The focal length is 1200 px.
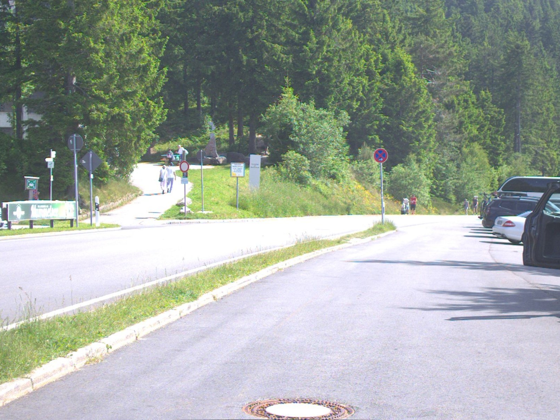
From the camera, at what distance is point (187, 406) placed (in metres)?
8.36

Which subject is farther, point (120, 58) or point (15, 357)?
point (120, 58)

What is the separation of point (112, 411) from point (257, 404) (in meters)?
1.04

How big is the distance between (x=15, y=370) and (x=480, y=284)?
1195 centimetres

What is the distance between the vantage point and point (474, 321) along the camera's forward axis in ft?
45.3

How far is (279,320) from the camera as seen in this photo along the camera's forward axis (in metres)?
13.6

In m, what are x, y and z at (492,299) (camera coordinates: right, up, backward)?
(2.97, -1.24, -16.83)

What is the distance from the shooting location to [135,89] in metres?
59.4

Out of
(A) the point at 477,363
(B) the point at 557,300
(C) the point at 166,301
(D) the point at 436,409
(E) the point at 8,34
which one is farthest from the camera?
(E) the point at 8,34

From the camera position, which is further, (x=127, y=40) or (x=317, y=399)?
(x=127, y=40)

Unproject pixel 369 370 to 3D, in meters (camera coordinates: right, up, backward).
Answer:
(0.76, -1.34, -10.13)

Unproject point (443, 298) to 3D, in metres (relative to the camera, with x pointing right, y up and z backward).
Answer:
(2.29, -1.23, -16.77)

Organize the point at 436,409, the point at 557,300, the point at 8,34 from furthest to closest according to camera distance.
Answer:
the point at 8,34 > the point at 557,300 > the point at 436,409

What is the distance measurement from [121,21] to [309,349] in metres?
48.6

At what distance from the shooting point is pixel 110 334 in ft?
36.6

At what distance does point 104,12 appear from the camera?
5849 centimetres

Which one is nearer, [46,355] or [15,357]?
[15,357]

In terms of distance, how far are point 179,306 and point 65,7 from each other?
155ft

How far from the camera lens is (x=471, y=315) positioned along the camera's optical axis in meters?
14.7

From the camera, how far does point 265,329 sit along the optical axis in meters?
12.8

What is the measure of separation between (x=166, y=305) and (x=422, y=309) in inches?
132

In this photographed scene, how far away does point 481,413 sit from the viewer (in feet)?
27.3

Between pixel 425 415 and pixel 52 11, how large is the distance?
53595 mm
